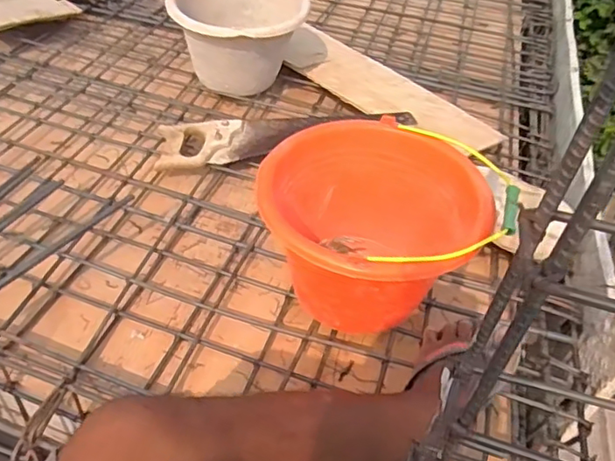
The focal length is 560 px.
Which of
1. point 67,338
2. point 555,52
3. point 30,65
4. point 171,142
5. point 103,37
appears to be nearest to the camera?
point 67,338

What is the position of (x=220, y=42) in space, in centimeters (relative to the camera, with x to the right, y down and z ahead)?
(-16.9, -36.7, 107.9)

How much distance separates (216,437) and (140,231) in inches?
21.51

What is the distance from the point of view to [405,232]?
0.855 m

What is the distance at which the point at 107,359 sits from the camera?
0.712 meters

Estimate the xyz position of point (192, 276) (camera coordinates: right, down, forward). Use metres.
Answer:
(-0.174, 0.070, 0.841)

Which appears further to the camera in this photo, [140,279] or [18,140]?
[18,140]

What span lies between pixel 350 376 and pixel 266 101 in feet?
2.174

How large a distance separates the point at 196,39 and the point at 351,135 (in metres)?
0.494

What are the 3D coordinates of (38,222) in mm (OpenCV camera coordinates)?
(-433, -12, 873)

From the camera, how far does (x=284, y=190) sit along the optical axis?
0.764m

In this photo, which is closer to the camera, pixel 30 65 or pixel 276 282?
pixel 276 282

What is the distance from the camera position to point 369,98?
1.166 meters

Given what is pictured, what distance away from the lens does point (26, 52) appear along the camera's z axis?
1.222m

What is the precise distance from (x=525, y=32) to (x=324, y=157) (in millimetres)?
1102

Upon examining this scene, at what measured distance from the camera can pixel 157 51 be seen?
130.4cm

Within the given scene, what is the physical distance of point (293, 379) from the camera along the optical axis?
0.713m

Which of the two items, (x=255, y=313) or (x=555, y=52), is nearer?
(x=255, y=313)

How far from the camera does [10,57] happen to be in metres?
1.201

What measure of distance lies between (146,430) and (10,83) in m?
1.022

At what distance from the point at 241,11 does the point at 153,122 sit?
0.325m

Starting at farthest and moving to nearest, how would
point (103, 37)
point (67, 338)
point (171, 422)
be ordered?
point (103, 37) → point (67, 338) → point (171, 422)

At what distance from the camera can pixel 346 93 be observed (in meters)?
1.172
